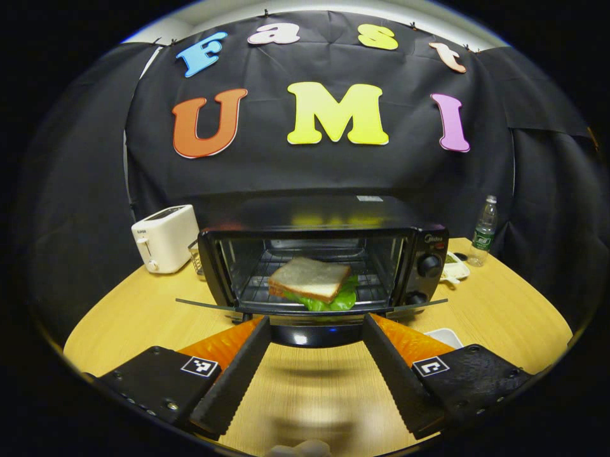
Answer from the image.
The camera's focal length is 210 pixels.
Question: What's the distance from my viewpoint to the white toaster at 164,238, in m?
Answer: 0.388 m

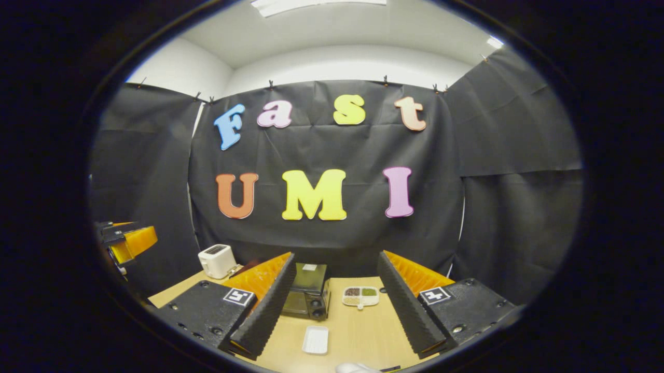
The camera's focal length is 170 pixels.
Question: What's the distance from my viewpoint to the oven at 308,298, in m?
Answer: 0.408 m

